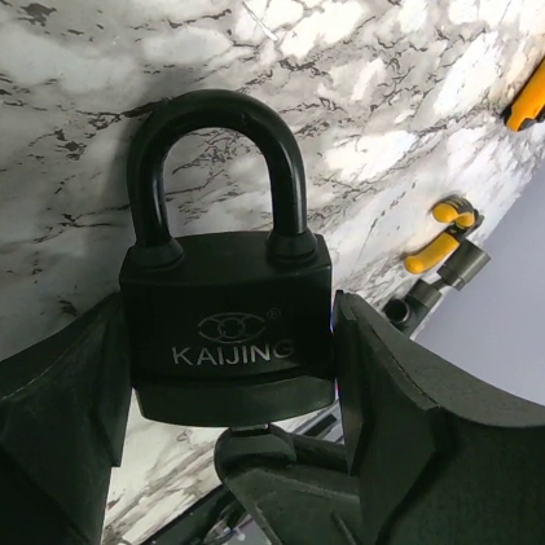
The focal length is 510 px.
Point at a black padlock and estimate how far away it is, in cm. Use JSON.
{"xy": [227, 308], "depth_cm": 12.1}
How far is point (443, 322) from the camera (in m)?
0.690
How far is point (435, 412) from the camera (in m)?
0.064
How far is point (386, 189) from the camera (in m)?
0.256
